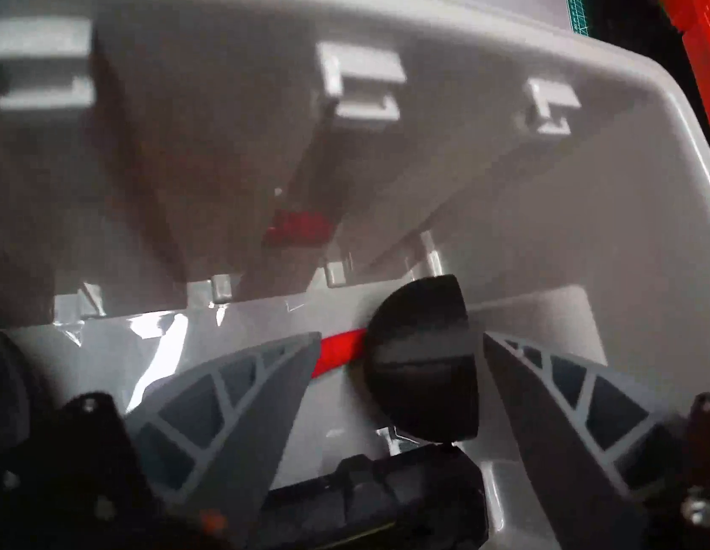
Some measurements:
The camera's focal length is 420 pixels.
Q: What is the depth value of pixel (326, 319) (centimetres)? Digits only.
A: 17.0
Q: How far away from the viewer does pixel (660, 190) sit (centimetres)? Digits only.
A: 9.0
Q: I need the actual distance from pixel (660, 190) to pixel (431, 52), not the on-screen one. Give it in centimetres. Digits only.
A: 7.2
Q: Estimate the camera's range to pixel (415, 466). Give it in centimetres. Digits only.
A: 12.9
Q: Is pixel (431, 52) in front of pixel (298, 533), as seen from the camera?
A: yep
Q: What's the z-distance of pixel (605, 399) from the camera (centimetres)? Digits only.
A: 7.9
Q: Pixel (496, 39) — depth (centimetres)? Digits only.
A: 6.4
